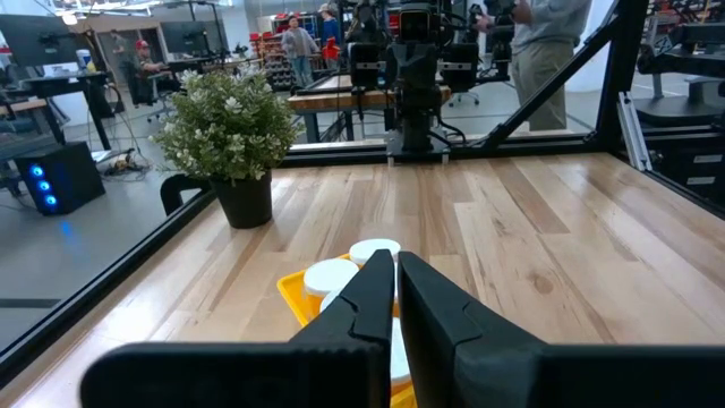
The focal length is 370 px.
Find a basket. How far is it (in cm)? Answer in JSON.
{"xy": [290, 285], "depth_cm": 30.8}
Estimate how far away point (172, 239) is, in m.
0.525
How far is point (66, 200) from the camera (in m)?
2.826
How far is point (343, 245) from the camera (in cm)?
47.3
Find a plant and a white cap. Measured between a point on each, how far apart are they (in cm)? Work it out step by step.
Plant: pixel (228, 136), depth: about 44.6 cm
White cap: pixel (329, 275), depth: about 29.6 cm
Gap across the image: about 19.7 cm
Depth gap = 44.6 - 29.6 = 15.0 cm
Distance = sqrt(gap across the image^2 + depth gap^2) = sqrt(19.7^2 + 15.0^2) = 24.8 cm
